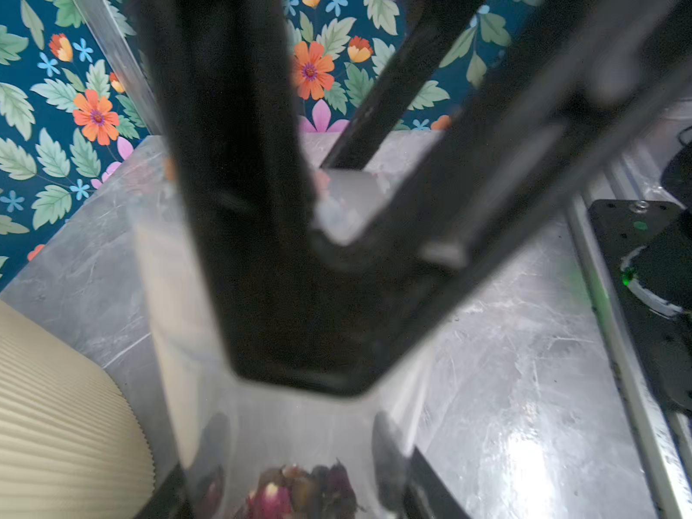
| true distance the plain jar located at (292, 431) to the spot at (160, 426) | 0.27 metres |
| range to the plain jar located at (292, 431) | 0.06 metres |
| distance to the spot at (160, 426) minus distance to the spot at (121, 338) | -0.05 metres |
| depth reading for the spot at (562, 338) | 0.28 metres |
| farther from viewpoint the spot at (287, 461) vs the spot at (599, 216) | The spot at (599, 216) |
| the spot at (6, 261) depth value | 0.38 metres |
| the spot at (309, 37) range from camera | 0.47 metres |
